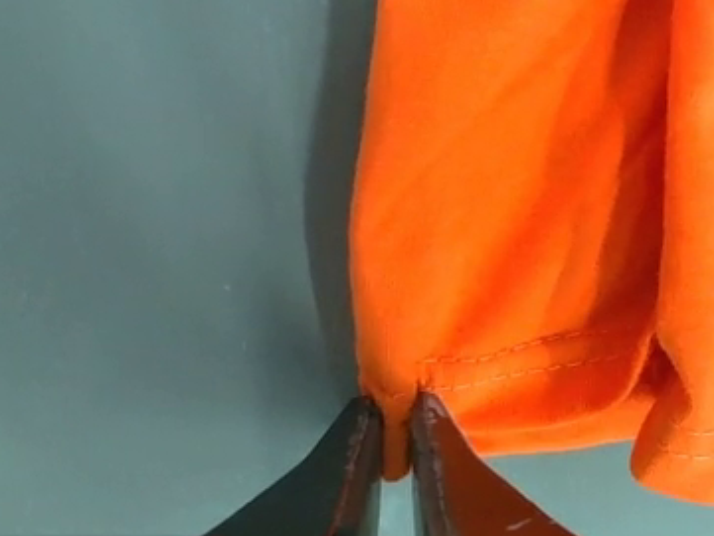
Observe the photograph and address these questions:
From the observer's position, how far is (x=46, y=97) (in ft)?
0.38

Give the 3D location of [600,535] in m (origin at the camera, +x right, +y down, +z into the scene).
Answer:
(0.059, 0.065, 0.181)

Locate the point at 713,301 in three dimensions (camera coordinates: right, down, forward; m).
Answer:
(0.057, 0.005, 0.121)

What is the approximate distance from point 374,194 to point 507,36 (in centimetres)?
3.2

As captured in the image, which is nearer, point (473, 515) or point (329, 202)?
point (473, 515)

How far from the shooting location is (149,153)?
4.78 inches

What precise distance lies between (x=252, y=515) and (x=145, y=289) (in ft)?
0.17

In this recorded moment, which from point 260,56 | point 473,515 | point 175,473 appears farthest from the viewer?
point 175,473

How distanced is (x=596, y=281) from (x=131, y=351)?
3.28 inches

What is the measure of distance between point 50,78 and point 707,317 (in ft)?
0.35

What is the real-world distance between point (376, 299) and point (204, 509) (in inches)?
2.13

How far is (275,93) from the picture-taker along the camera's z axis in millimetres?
124

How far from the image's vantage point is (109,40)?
0.12 m

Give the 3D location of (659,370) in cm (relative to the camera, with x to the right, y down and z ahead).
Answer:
(5.6, 1.9, 13.9)

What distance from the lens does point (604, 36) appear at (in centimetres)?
12.7

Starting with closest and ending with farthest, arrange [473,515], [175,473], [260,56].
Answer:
[473,515], [260,56], [175,473]

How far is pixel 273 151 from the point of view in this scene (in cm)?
12.7

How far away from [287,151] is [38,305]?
0.154 feet

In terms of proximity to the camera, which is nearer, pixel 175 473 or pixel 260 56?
pixel 260 56

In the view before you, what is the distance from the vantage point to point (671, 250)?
122mm

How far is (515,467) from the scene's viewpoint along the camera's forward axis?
0.17 meters

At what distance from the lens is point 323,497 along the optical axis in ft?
0.30

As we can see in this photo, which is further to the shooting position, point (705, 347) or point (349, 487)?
point (705, 347)
